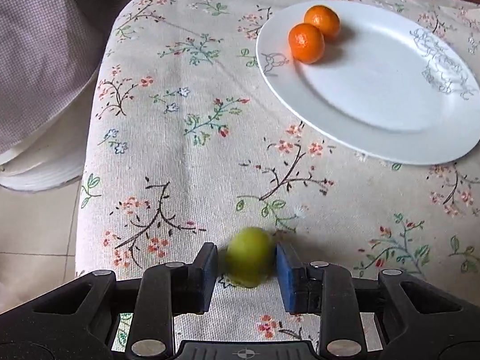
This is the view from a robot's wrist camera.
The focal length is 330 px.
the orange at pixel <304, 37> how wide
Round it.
0.03 meters
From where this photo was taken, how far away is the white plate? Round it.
0.25 meters
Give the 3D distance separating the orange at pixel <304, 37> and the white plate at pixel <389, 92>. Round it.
0.08 meters
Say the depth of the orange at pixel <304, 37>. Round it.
0.24 meters
